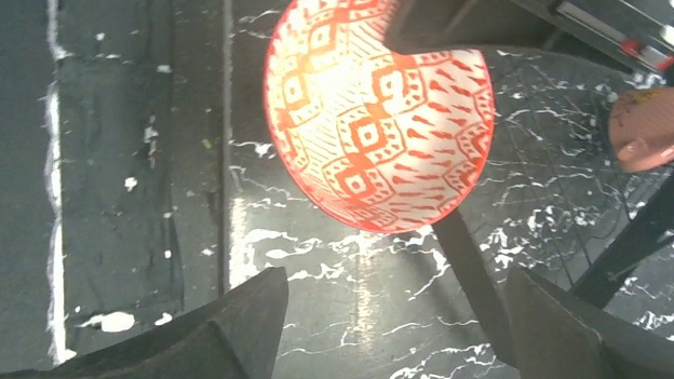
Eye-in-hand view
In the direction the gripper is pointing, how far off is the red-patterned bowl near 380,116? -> Roughly 122 mm ahead of the tips.
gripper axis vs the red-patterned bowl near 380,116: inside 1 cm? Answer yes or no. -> No.
